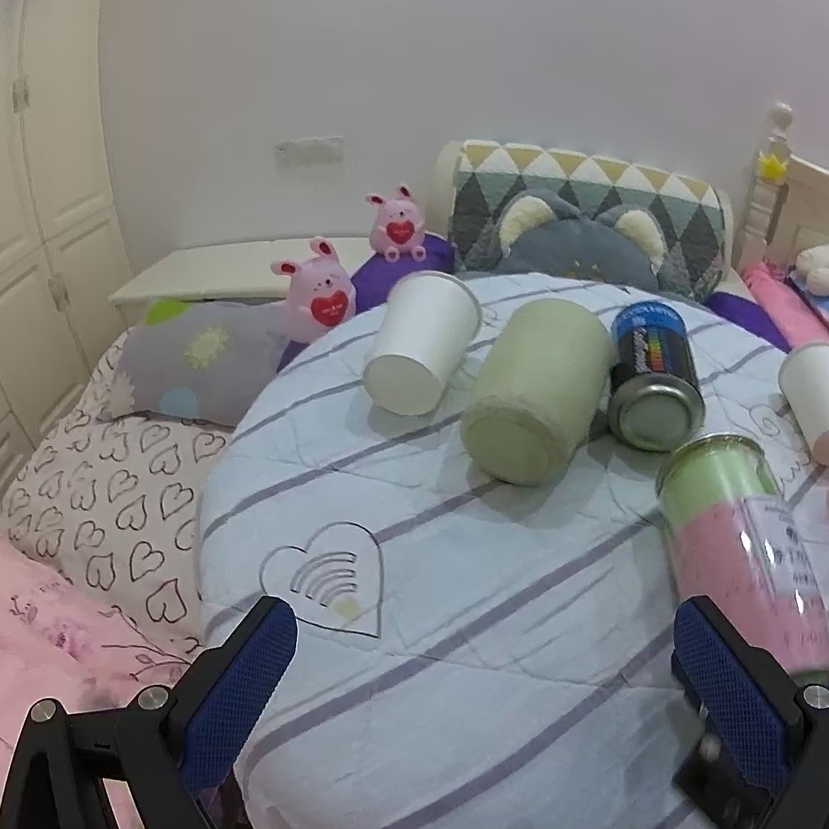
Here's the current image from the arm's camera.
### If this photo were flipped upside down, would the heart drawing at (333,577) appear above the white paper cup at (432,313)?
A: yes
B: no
A

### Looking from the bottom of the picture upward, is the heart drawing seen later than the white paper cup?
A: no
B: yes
A

